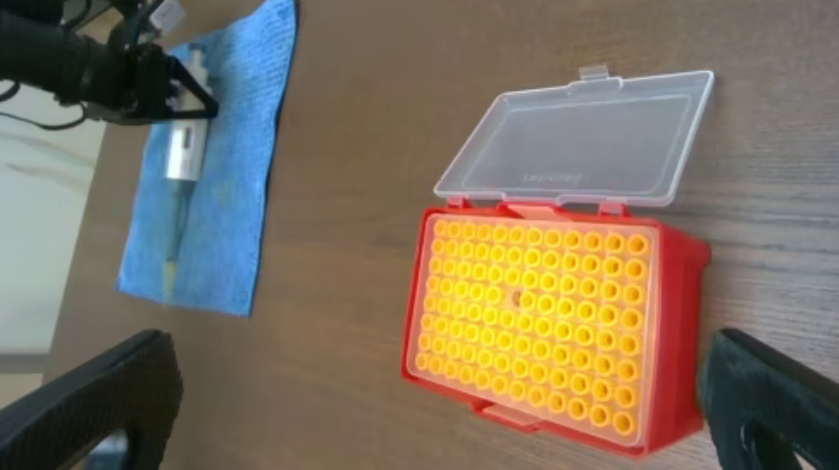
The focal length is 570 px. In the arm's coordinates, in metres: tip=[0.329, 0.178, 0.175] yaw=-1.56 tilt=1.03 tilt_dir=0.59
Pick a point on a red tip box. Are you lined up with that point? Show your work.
Red tip box: at (553, 307)
Going straight down, the gripper lands at: (748, 348)
Gap right in the picture ≈ -0.055 m
Gap up in the picture ≈ 0.015 m
Picture right, in the arm's axes = (cos(yaw), sin(yaw)) = (cos(-1.56), sin(-1.56)) = (0.011, -1.000)
Picture up, in the arm's axes = (-sin(yaw), cos(yaw)) = (1.000, 0.011)
Move = gap right × picture right + gap up × picture up = -0.055 × (0.011, -1.000) + 0.015 × (1.000, 0.011) = (0.014, 0.055) m
Goal = tip + move = (0.329, 0.178) + (0.014, 0.055) = (0.343, 0.233) m
Distance to move = √(0.014² + 0.055²) = 0.057 m
Lined up (within 0.02 m)? 0.057 ≥ 0.02, so no
